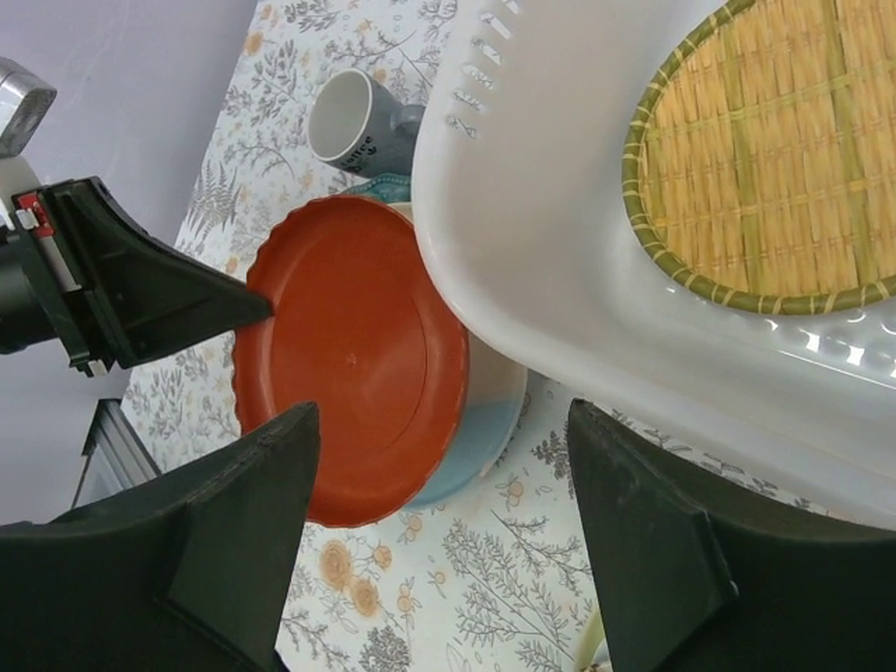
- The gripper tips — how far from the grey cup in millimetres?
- about 281 mm
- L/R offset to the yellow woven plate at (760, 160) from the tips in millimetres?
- 164 mm to the right
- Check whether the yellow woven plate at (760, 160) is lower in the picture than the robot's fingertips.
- no
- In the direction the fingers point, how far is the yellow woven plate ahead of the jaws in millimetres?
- about 176 mm
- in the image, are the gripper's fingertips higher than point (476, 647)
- yes
